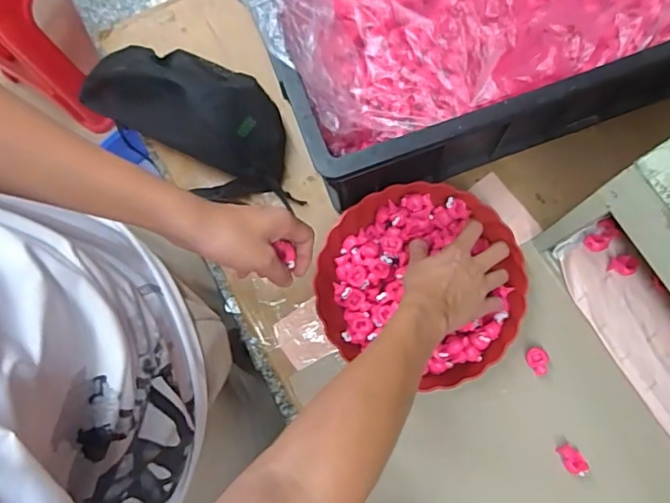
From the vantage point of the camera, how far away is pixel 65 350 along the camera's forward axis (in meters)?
0.32

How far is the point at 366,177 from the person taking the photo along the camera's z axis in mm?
608

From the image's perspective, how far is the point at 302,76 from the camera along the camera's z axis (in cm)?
53.7

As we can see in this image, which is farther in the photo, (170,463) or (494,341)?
(494,341)

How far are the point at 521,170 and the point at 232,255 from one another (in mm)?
419

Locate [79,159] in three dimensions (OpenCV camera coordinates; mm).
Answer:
(-173, -63, 368)

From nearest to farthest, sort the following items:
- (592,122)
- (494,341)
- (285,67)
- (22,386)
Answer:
(22,386) → (285,67) → (494,341) → (592,122)

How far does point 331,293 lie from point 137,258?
21.5cm

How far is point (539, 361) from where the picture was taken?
59.0 centimetres

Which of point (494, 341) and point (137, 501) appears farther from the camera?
point (494, 341)

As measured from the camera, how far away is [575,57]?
0.55 meters

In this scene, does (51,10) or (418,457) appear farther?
(51,10)

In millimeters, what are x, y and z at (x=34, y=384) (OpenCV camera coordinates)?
(-161, 72, 294)

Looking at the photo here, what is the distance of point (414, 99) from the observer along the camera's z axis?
1.889 feet

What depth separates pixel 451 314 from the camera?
1.684 feet

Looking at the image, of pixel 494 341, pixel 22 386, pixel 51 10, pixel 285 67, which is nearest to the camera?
pixel 22 386

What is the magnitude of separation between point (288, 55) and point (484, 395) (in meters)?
0.46

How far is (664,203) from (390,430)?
0.864 feet

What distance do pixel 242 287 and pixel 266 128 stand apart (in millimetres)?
202

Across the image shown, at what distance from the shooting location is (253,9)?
545mm

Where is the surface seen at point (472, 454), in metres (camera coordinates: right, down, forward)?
(0.168, 0.247, 0.606)

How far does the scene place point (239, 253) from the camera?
0.44m

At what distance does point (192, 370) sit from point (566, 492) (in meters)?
0.44
